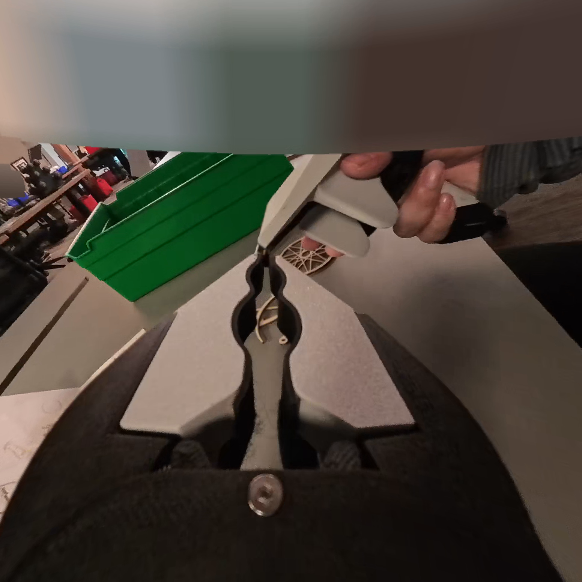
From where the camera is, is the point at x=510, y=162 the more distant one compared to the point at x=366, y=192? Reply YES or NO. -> YES
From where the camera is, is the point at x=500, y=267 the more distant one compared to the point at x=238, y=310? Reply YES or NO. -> YES
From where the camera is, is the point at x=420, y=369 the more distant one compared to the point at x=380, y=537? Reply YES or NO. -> YES
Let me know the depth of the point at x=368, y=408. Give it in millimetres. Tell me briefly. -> 70 millimeters or so.
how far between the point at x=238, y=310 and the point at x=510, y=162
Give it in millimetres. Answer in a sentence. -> I get 194 millimeters.
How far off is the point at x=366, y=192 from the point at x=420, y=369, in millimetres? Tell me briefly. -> Just about 110 millimeters.
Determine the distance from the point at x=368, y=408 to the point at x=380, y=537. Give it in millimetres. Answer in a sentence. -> It's about 26 millimeters.
